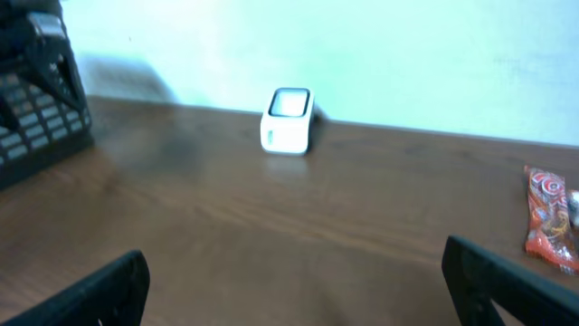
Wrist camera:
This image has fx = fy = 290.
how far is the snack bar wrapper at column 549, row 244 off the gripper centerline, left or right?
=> 0.287 m to the right
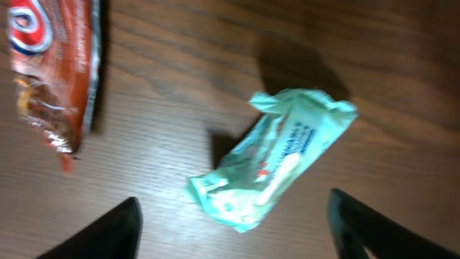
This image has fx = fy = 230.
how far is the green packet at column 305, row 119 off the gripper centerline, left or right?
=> 0.045 m to the right
